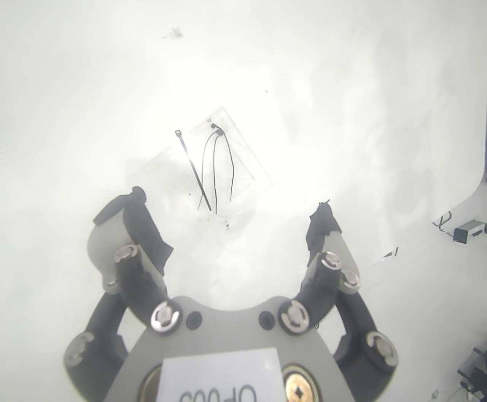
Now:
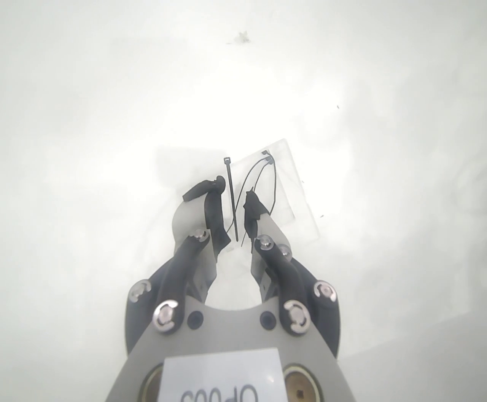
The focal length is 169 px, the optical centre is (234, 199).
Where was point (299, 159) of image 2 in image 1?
[245, 129]
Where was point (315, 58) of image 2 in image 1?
[240, 44]
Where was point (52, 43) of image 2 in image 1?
out of view
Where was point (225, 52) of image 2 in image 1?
[163, 44]
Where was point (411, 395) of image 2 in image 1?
hidden
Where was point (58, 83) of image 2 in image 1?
out of view
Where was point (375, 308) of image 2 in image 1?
hidden
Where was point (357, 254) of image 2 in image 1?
[308, 203]
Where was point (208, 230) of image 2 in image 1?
moved
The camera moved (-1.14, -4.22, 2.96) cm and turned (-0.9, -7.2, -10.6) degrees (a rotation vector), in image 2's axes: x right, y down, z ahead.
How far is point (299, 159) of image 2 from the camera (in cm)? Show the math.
Match in image 1: (245, 129)
Lens distortion: small
Corrected for the turn = (245, 129) rotated by (0.9, 7.2, 10.6) degrees = (280, 130)
Parallax in y = 130 − 159 = -29 px
Pixels from centre = 130 − 199 = -69 px
Depth = (focal length × move down − pixels from centre × move ahead) / parallax = (169 × (-4.22) − (-69) × 2.96) / (-29) = (-713.18 − (-204.24)) / (-29) = -508.94 / (-29) = 17.5 cm
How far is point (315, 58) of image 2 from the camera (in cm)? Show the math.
Match in image 1: (240, 44)
Lens distortion: small
Corrected for the turn = (240, 44) rotated by (0.9, 7.2, 10.6) degrees = (292, 41)
Parallax in x = 292 − 315 = -23 px
Pixels from centre = 292 − 234 = 58 px
Depth = (focal length × move right − pixels from centre × move ahead) / parallax = (169 × (-1.14) − 58 × 2.96) / (-23) = (-192.66 − 171.68) / (-23) = -364.34 / (-23) = 15.8 cm
